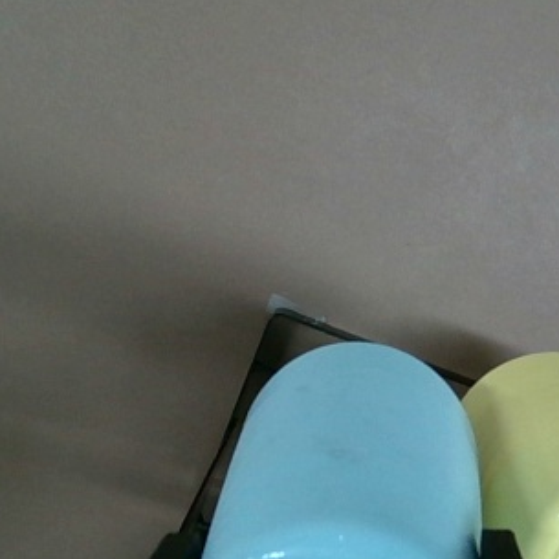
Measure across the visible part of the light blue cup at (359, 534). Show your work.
Physical span ≈ 5.4 cm
Opposite edges: (209, 534), (475, 534)
Span in the image = 475 − 209 = 266 px
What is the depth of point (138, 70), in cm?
30.6
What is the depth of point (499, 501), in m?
0.203
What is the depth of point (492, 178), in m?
0.325
